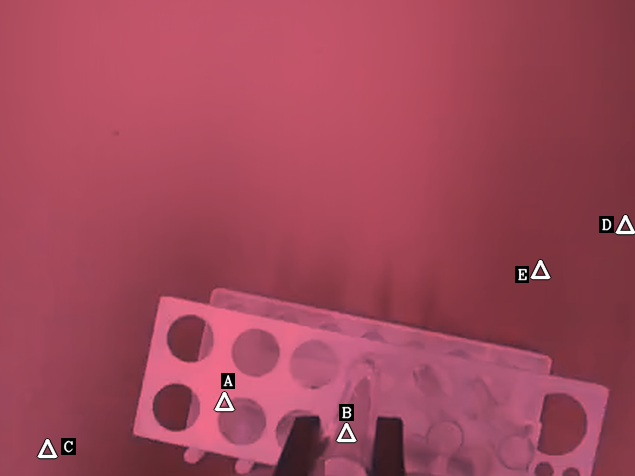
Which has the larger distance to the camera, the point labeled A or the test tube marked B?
The point labeled A
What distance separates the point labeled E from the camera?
359 millimetres
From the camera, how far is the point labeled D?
355 millimetres
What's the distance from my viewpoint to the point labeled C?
385 millimetres
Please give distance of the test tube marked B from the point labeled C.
305 millimetres
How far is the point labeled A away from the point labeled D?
273 millimetres
